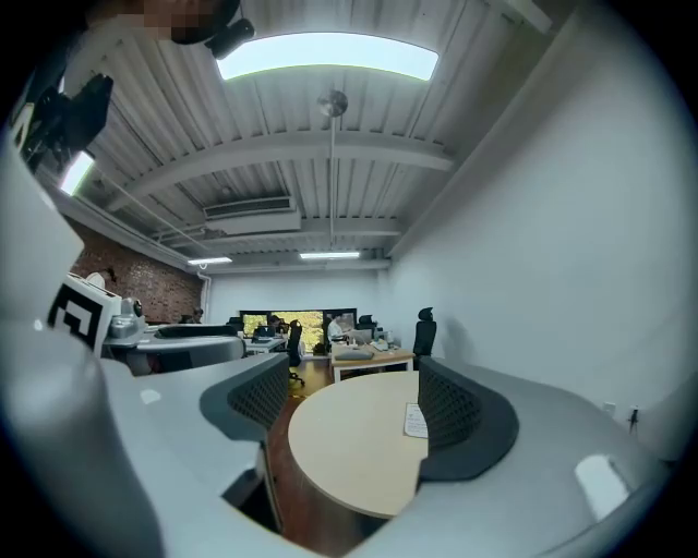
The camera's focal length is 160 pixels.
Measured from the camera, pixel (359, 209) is 270.0 cm away.
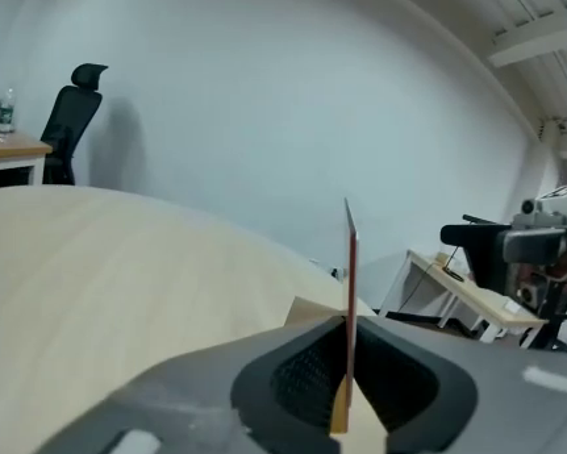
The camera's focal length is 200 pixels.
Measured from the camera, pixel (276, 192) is 131.3 cm away.
